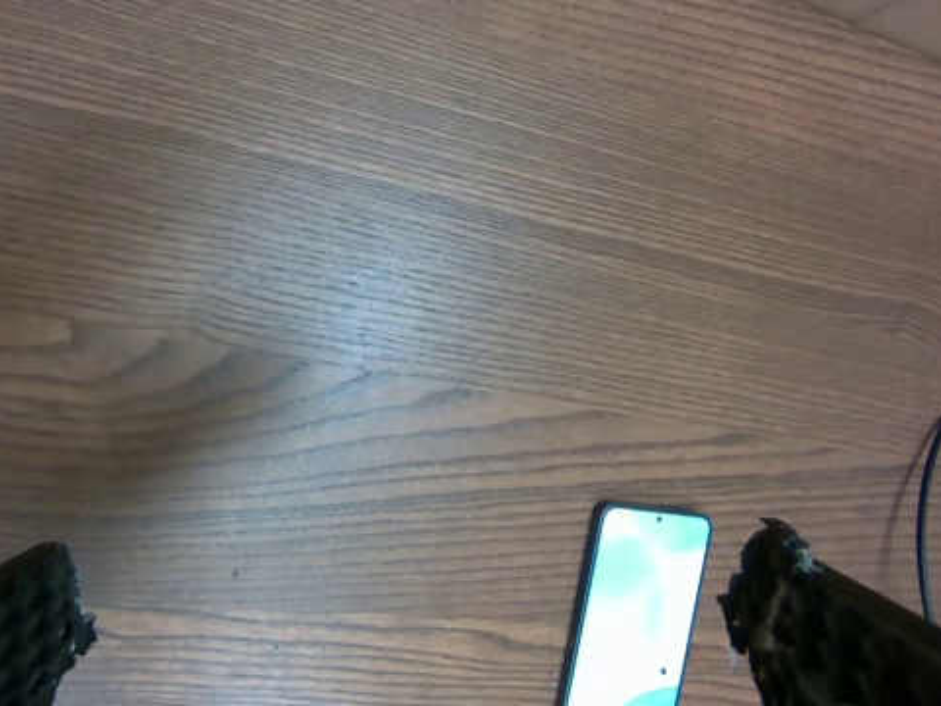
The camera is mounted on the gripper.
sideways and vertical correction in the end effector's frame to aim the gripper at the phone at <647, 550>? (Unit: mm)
144 millimeters to the right, 181 millimeters down

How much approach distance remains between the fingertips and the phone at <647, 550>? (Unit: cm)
20 centimeters

